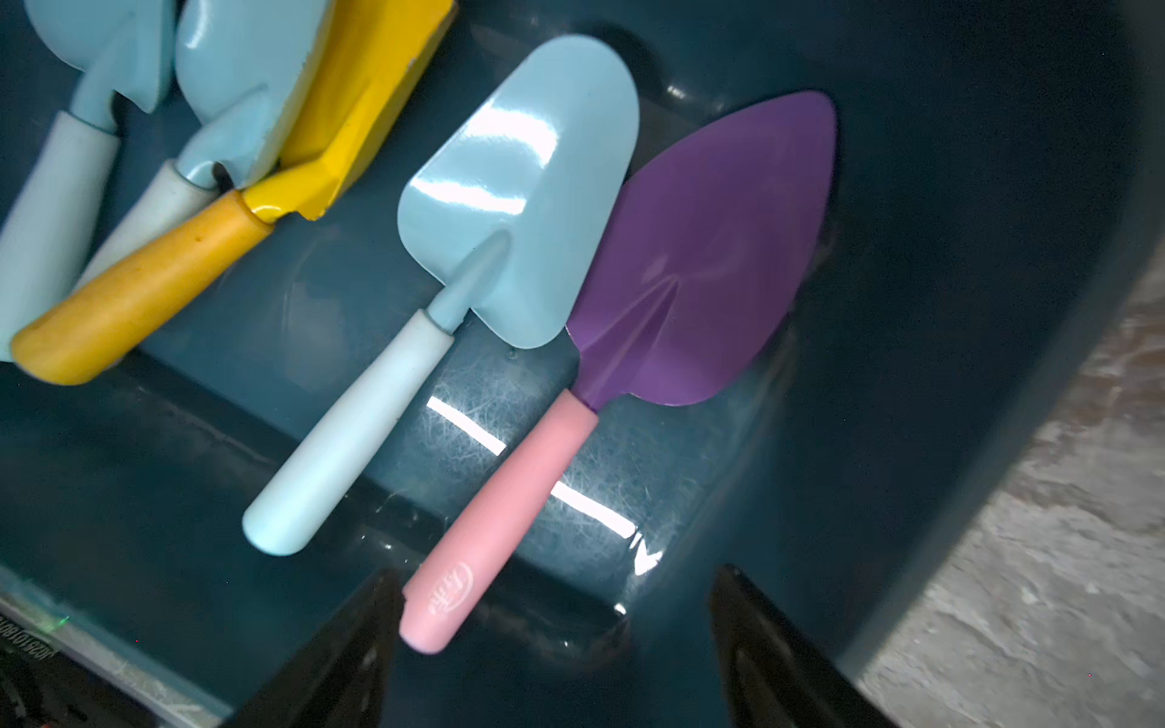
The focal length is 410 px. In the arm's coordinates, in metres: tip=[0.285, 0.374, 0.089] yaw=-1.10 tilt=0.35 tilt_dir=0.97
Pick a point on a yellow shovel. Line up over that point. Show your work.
Yellow shovel: at (386, 34)
Going straight down, the gripper lands at: (595, 464)
Gap right in the picture ≈ -0.068 m
Gap up in the picture ≈ 0.142 m
Picture right, in the arm's axes = (cos(yaw), sin(yaw)) = (cos(-1.10), sin(-1.10)) = (0.454, -0.891)
Picture up, in the arm's axes = (-sin(yaw), cos(yaw)) = (0.891, 0.454)
Move = gap right × picture right + gap up × picture up = -0.068 × (0.454, -0.891) + 0.142 × (0.891, 0.454) = (0.096, 0.125) m
Goal = tip + move = (0.285, 0.374) + (0.096, 0.125) = (0.381, 0.499) m
Distance to move = √(0.096² + 0.125²) = 0.158 m
Lined up before moving (within 0.02 m)? 0.158 ≥ 0.02, so no
